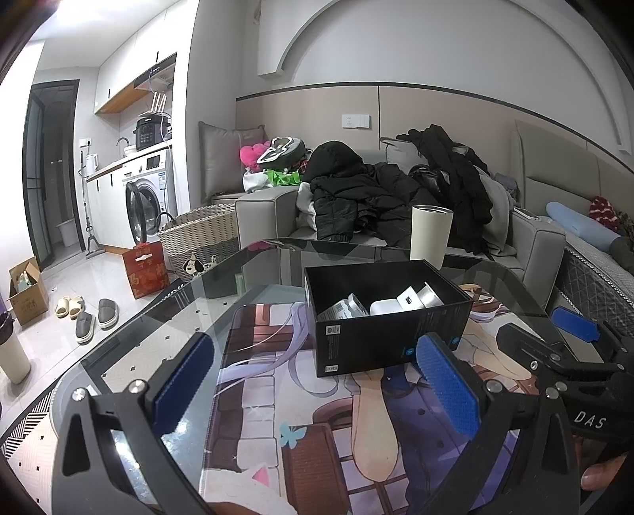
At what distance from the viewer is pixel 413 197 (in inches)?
34.98

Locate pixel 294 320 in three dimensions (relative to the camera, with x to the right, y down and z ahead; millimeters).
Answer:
(-29, 78, 329)

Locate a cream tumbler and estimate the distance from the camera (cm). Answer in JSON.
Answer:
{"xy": [430, 235], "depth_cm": 41.9}

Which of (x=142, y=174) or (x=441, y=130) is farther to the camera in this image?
(x=142, y=174)

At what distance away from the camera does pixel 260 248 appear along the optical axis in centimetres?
64.7

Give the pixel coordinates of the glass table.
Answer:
(166, 340)

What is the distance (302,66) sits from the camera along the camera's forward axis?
1.277 meters

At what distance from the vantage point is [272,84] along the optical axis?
1379 mm

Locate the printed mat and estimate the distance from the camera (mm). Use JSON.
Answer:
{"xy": [317, 428], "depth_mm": 177}

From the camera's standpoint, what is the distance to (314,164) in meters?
1.164

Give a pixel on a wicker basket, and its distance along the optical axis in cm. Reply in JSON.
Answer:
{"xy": [202, 233], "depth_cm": 104.8}

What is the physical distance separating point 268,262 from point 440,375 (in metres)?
0.510

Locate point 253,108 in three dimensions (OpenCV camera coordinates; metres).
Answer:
(-0.447, -1.126, 1.467)

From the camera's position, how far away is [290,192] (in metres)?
1.004

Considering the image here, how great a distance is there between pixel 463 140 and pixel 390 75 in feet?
2.005

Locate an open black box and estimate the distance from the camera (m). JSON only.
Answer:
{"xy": [390, 336], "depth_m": 0.223}

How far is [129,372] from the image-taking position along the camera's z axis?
0.241 meters

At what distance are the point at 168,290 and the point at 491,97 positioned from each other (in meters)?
2.334

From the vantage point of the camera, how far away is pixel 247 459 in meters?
0.143

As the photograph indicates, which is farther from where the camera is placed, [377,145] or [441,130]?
[377,145]

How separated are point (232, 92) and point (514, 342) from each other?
1.970 meters
